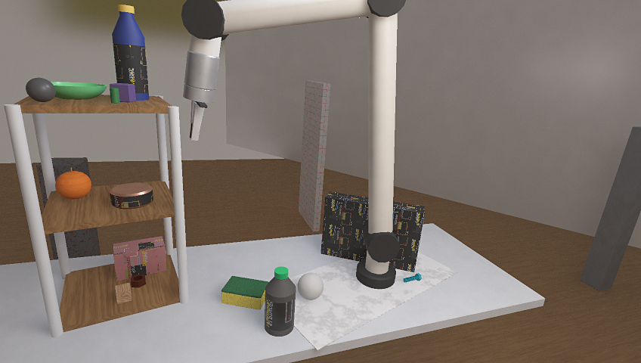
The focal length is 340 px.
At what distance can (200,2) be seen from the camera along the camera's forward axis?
70.1 centimetres

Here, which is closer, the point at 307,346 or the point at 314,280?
the point at 307,346

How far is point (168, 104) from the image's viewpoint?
0.724 meters

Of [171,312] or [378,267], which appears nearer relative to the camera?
[171,312]

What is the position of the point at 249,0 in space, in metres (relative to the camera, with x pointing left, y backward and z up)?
(0.151, -0.728, 0.383)

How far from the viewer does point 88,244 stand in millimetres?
2123

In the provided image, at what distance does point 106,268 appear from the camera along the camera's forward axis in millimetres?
923

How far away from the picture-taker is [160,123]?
35.15 inches

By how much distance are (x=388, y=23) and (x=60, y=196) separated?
0.841m

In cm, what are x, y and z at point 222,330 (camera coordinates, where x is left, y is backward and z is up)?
(21.4, -75.4, -32.7)

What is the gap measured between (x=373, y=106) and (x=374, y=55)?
4.45 inches

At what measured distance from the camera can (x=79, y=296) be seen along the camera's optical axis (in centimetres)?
80.7

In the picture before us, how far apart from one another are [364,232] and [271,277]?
0.946 feet

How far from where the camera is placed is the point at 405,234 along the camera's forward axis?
3.302 ft

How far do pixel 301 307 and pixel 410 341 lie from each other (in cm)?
130.7

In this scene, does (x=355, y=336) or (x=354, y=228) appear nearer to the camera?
(x=355, y=336)

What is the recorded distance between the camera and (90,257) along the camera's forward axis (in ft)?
3.250
